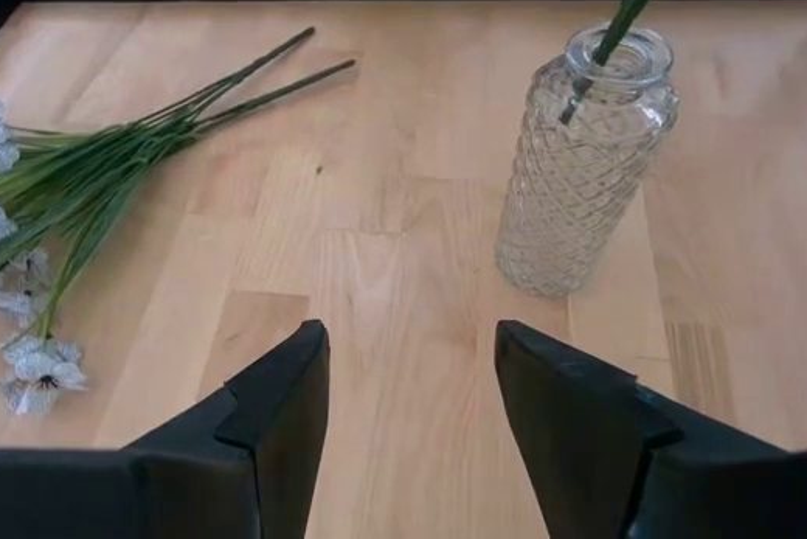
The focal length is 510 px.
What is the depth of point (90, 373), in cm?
27.1
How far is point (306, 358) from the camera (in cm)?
8.6
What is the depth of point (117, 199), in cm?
30.8
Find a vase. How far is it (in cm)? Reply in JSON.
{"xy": [601, 106], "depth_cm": 17.4}
